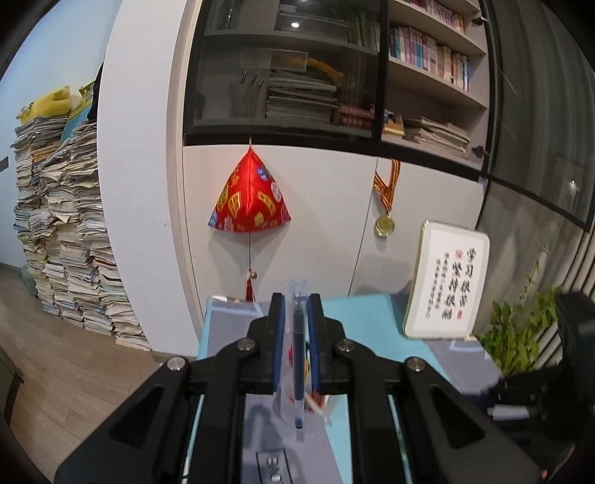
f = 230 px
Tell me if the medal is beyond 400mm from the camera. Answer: Yes
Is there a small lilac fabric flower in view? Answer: No
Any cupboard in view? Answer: Yes
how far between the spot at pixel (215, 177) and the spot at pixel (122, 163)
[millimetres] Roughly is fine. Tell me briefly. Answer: roughly 260mm
